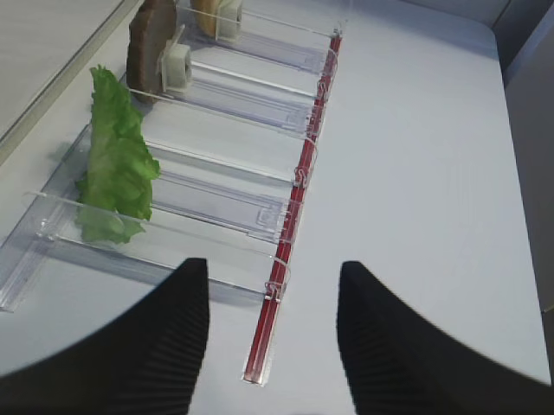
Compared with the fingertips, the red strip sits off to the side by 18 millimetres right.
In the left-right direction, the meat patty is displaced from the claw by 99 millimetres left.
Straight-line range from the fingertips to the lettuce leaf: 178 millimetres.
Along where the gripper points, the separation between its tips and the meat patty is 245 millimetres.
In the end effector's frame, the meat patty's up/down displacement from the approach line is 50 millimetres up.
